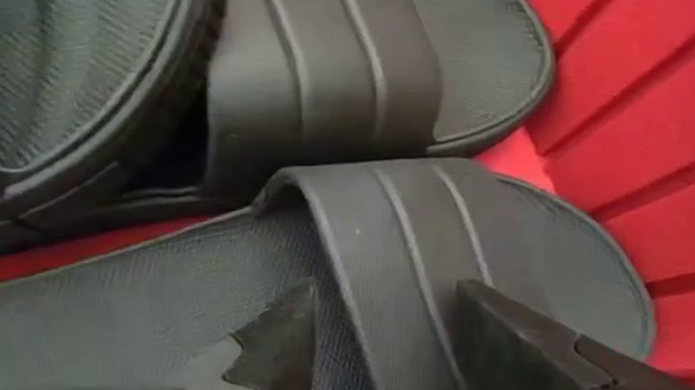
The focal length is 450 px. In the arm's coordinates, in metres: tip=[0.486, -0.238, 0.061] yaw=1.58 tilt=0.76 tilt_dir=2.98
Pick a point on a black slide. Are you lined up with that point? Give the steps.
Black slide: pixel (369, 234)
Going straight down, the gripper lands at: (385, 294)
Offset right in the image ≈ -0.006 m
Offset up in the image ≈ 0.012 m
Image right, in the arm's axes = (cos(yaw), sin(yaw)) = (cos(1.58), sin(1.58)) = (-0.009, 1.000)
Image up, in the arm's axes = (-sin(yaw), cos(yaw)) = (-1.000, -0.009)
Move = offset right × image right + offset up × image up = -0.006 × (-0.009, 1.000) + 0.012 × (-1.000, -0.009) = (-0.012, -0.006) m
Goal = tip + move = (0.486, -0.238) + (-0.012, -0.006) = (0.474, -0.244) m
Distance to move = √((-0.012)² + (-0.006)²) = 0.013 m
Lined up (within 0.02 m)? 0.013 < 0.02, so yes
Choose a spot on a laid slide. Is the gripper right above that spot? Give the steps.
Laid slide: pixel (385, 60)
Going straight down, the gripper lands at: (385, 294)
Offset right in the image ≈ 0.003 m
Offset up in the image ≈ 0.074 m
Image right, in the arm's axes = (cos(yaw), sin(yaw)) = (cos(1.58), sin(1.58)) = (-0.009, 1.000)
Image up, in the arm's axes = (-sin(yaw), cos(yaw)) = (-1.000, -0.009)
Move = offset right × image right + offset up × image up = 0.003 × (-0.009, 1.000) + 0.074 × (-1.000, -0.009) = (-0.074, 0.002) m
Goal = tip + move = (0.486, -0.238) + (-0.074, 0.002) = (0.412, -0.236) m
Distance to move = √((-0.074)² + 0.002²) = 0.074 m
Lined up (within 0.02 m)? 0.074 ≥ 0.02, so no
